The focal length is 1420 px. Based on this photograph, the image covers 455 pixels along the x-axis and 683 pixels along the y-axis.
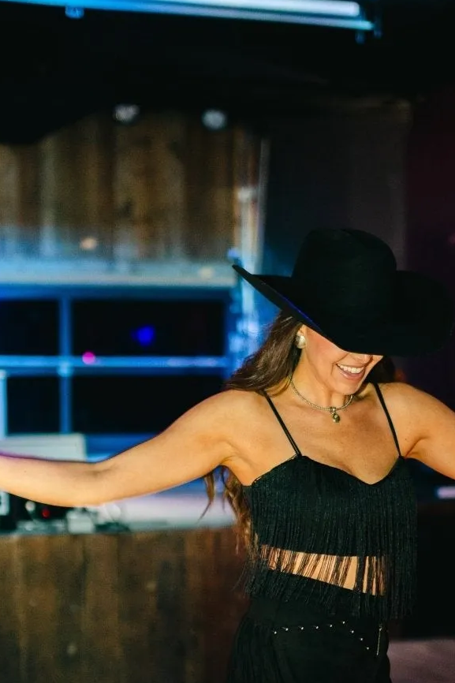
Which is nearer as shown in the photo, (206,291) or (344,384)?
(344,384)

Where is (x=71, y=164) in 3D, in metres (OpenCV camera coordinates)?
(-1.05, -1.18, 9.79)

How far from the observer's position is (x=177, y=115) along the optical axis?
10.0 meters

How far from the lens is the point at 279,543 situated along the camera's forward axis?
2256mm

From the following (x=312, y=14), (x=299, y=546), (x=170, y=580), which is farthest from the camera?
(x=312, y=14)

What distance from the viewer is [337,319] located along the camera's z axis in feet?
7.27

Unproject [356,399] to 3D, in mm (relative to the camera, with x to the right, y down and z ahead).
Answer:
(218, 98, 2398)

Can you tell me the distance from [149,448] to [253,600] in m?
0.31

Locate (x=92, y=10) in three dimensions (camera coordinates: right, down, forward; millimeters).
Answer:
(-722, -1765, 7929)

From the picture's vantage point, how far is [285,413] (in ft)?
7.68

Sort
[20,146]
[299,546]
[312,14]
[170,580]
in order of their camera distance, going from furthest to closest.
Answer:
[20,146], [312,14], [170,580], [299,546]

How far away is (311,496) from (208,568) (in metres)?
3.99

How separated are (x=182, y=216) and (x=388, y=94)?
6.82ft

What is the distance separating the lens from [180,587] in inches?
241

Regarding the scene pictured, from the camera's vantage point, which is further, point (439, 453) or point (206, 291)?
point (206, 291)

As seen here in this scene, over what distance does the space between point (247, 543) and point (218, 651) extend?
12.9 feet

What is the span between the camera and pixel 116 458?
2.35 metres

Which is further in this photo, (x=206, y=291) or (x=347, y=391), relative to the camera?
(x=206, y=291)

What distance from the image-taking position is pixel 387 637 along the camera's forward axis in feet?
7.52

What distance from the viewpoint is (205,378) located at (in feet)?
34.0

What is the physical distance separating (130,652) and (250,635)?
3.90 meters

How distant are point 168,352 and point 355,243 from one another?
7918 mm

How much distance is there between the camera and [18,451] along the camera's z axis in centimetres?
681
